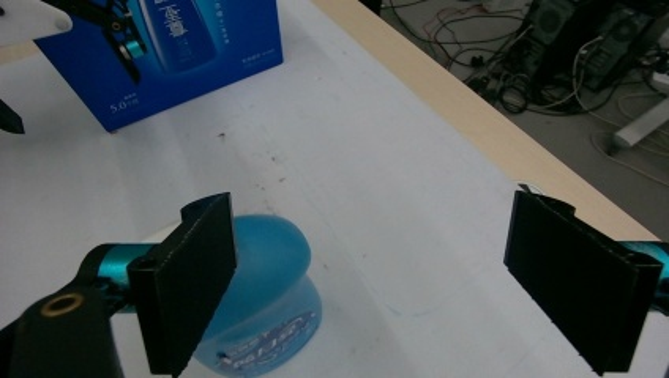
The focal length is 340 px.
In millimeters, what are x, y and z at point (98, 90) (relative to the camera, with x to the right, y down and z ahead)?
(-257, -109, 372)

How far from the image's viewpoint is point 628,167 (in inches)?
45.29

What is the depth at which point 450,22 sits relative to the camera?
5.419 feet

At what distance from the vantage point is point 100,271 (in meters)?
0.071

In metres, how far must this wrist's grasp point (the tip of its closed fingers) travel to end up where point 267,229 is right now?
0.073

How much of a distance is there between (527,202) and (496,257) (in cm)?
26.5

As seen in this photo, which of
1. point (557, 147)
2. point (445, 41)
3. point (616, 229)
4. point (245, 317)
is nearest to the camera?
point (245, 317)

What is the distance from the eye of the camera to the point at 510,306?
304 mm

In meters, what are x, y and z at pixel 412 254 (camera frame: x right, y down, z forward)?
(0.077, 0.062, 0.330)

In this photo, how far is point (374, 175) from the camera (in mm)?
381

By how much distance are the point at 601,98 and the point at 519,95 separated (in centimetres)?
31.7

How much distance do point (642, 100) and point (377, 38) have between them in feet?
4.587

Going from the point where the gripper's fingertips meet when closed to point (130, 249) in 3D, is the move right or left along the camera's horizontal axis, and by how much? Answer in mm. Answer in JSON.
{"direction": "left", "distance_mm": 54}

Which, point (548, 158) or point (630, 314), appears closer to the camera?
point (630, 314)

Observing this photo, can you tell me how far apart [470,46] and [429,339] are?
5.172 ft

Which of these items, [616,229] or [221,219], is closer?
[221,219]

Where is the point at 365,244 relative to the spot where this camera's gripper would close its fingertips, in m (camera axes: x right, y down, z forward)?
(0.023, 0.046, 0.224)

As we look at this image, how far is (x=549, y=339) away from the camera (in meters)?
0.289

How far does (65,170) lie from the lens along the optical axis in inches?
15.16

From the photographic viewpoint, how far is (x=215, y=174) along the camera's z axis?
38.3 centimetres

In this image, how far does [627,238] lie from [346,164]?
31.0cm

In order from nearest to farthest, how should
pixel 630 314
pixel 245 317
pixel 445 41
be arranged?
1. pixel 630 314
2. pixel 245 317
3. pixel 445 41

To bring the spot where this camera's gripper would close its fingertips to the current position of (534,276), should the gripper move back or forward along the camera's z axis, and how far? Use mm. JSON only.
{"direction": "back", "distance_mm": 22}

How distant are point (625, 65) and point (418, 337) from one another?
5.341 feet

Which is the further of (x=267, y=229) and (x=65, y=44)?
(x=65, y=44)

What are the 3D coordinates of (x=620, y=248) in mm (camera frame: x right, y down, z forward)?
(58, 12, 69)

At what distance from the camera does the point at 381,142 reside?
40.9 cm
